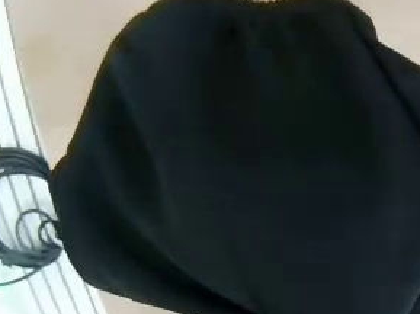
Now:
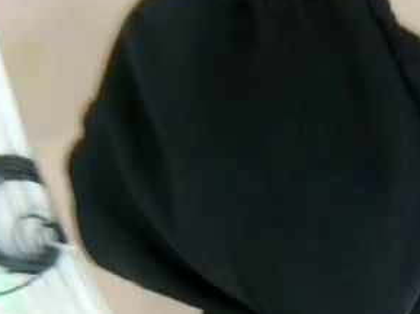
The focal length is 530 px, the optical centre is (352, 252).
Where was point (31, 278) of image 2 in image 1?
[29, 272]
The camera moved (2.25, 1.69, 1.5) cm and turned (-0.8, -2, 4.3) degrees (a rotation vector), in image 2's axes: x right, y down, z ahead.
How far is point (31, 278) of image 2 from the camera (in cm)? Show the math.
Match in image 1: (29, 272)
Lens distortion: too large to triangulate
Depth ≈ 67.3 cm
